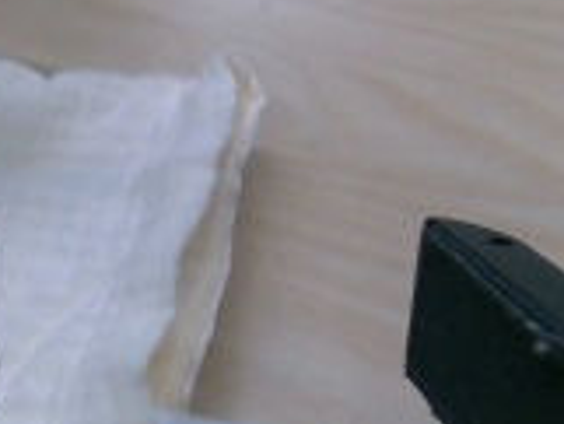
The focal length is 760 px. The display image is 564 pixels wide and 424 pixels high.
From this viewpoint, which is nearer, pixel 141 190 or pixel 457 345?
pixel 457 345

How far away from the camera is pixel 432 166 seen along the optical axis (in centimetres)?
19.5

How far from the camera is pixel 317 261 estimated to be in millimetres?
179

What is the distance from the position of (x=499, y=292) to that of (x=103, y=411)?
101mm

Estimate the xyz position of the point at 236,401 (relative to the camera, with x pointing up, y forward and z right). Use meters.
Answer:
(-0.039, 0.159, -0.010)

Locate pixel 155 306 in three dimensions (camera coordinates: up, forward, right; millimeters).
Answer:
(-22, 173, -29)

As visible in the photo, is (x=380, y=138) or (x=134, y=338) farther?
(x=380, y=138)

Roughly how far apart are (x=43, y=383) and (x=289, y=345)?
5.5cm

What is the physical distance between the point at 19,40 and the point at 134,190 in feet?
0.260

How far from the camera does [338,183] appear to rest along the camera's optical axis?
0.193 metres

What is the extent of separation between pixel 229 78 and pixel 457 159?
65mm

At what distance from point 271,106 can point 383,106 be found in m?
0.029

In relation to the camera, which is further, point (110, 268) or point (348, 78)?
point (348, 78)

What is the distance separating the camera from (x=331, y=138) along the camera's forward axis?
20.2cm

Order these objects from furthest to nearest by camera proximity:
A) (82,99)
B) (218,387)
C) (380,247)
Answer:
(82,99)
(380,247)
(218,387)

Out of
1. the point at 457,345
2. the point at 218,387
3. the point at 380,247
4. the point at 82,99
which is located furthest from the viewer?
the point at 82,99

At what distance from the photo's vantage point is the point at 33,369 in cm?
16.4

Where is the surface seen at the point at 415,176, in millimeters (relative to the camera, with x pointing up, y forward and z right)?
(8, 193, 31)

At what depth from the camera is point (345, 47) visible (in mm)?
223

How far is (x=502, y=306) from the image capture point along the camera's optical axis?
8.3 centimetres

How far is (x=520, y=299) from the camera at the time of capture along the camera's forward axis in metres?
0.082

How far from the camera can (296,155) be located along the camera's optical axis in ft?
0.653
